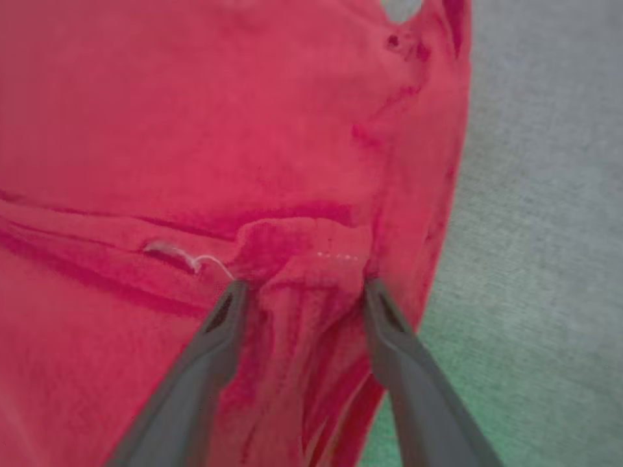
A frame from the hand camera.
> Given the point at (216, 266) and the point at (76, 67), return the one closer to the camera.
the point at (216, 266)
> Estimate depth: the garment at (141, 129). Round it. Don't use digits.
thirteen centimetres
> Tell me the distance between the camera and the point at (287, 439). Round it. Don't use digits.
ten centimetres
